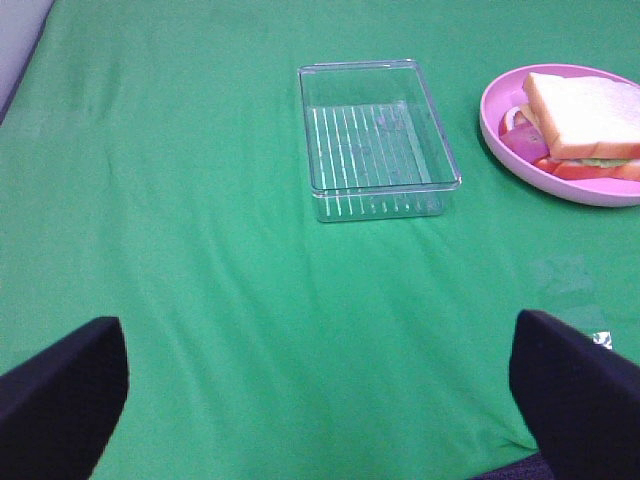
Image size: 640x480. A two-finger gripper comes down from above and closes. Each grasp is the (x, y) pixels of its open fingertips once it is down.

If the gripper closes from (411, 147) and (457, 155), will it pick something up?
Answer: Yes

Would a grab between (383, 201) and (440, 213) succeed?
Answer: No

